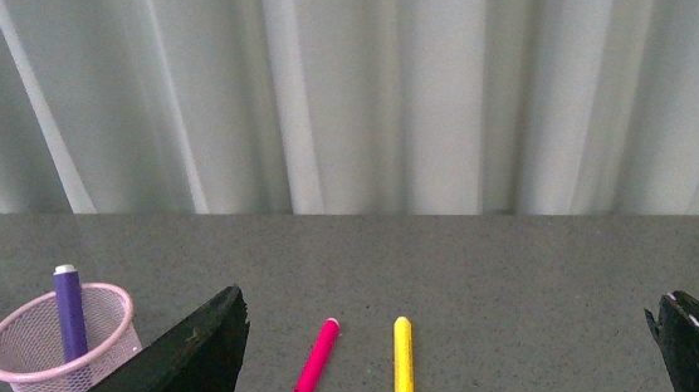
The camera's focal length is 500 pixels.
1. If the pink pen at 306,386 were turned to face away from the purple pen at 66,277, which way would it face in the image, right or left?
Right
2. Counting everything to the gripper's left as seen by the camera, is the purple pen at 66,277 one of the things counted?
Yes
